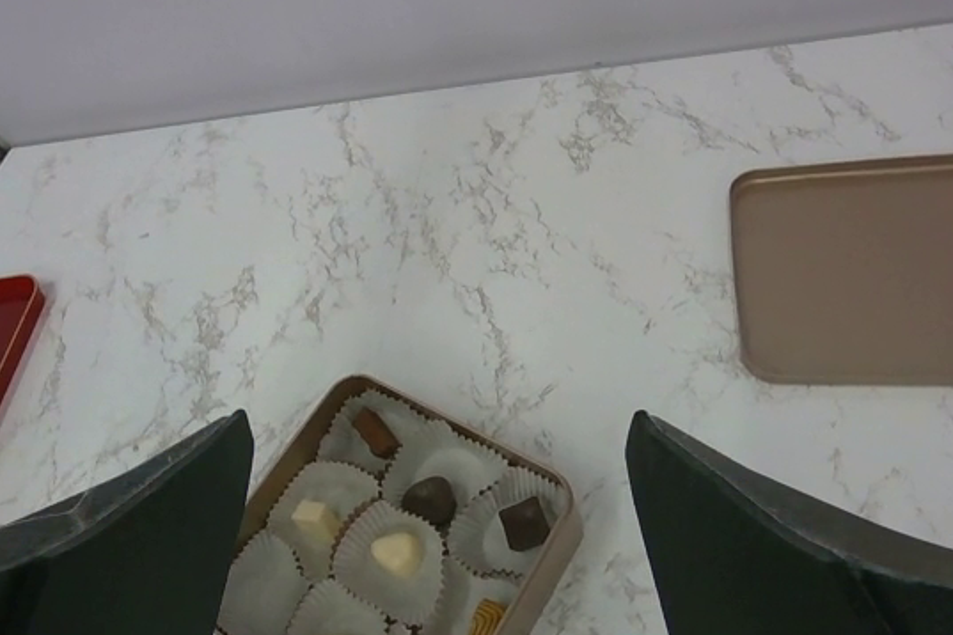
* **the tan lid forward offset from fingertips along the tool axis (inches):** 10
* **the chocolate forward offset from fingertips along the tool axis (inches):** 4
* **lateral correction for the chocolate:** left
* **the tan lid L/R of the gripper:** right
